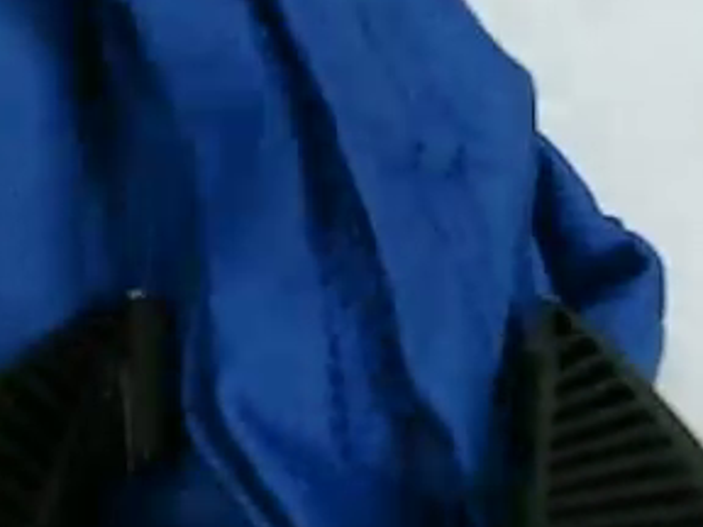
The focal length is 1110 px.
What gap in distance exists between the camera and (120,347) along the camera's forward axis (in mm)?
116

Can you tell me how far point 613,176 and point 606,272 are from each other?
1.1cm

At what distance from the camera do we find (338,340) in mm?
114

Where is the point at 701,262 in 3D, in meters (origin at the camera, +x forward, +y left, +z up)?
(0.134, -0.039, 0.000)

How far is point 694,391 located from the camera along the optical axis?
139mm

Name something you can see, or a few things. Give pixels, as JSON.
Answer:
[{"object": "blue shirt", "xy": [172, 157]}]

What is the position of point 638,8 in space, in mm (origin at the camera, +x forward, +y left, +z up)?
(123, -30, 27)

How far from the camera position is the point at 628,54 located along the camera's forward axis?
125mm

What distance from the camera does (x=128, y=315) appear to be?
11.7 cm

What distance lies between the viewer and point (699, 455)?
0.347 ft

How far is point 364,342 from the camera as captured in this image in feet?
0.376

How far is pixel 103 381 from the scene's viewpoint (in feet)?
0.364
